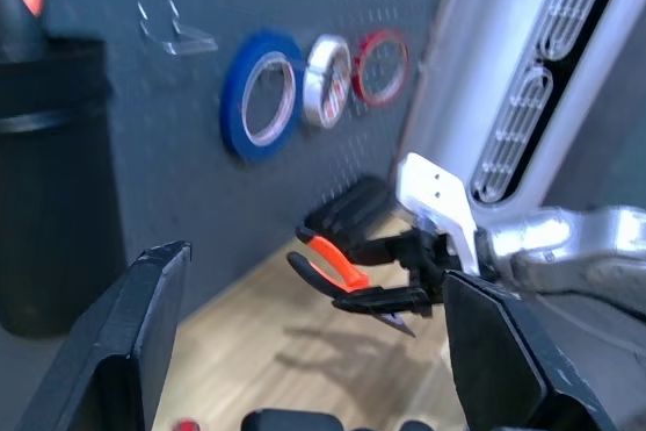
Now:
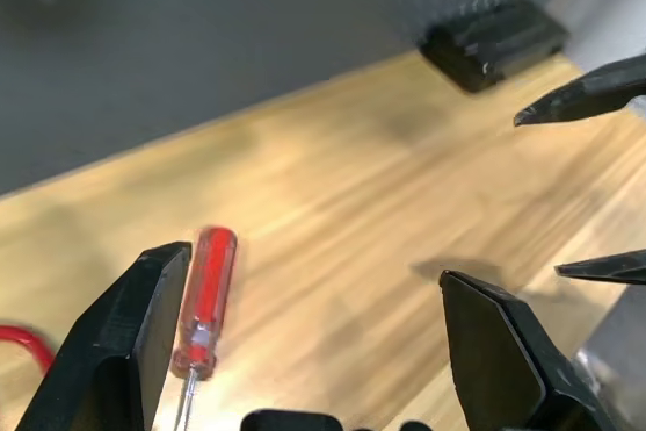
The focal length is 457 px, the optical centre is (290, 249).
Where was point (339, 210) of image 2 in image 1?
[267, 379]
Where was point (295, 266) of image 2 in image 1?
out of view
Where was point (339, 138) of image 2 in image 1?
[256, 323]
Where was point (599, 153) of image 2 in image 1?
hidden
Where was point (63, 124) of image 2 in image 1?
hidden
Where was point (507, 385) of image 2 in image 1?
on the gripper
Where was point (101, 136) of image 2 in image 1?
hidden
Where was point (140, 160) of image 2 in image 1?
hidden
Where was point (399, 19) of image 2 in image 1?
[279, 225]
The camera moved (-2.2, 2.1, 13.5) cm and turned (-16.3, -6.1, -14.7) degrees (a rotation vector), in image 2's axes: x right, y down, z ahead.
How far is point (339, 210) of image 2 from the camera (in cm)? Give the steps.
Match in image 1: (267, 379)
Lens distortion: small
With the camera's turn undone = (267, 379) rotated by (16.3, 6.1, 14.7) degrees = (301, 243)
Shift in x = 301 − 339 = -38 px
Pixels from centre = 301 − 290 = 11 px
Depth = (focal length × move right − pixels from centre × move ahead) ÷ shift = (457 × (-2.2) − 11 × 13.5) ÷ (-38) = (-1005.4 − 148.5) ÷ (-38) = -1153.9 ÷ (-38) = 30.4 cm
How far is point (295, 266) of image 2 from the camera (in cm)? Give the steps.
Match in image 1: out of view, so can't triangulate
Depth by eye ≈ 28.1 cm
